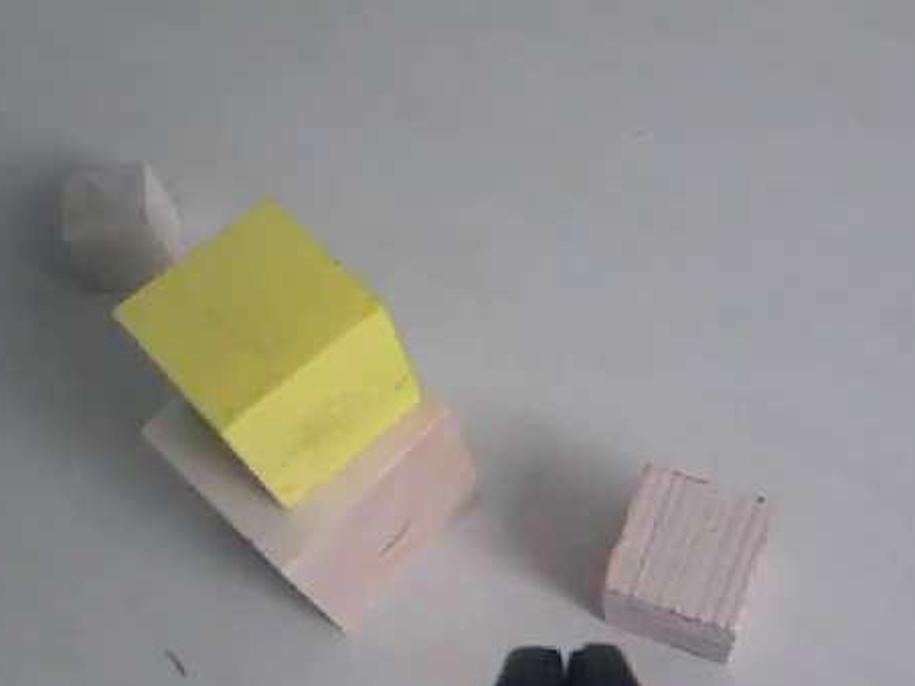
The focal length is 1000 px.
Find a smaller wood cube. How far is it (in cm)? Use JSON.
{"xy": [689, 561], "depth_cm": 34.6}
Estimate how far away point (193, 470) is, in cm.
34.2
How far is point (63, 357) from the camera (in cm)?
46.8
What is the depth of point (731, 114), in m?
0.50
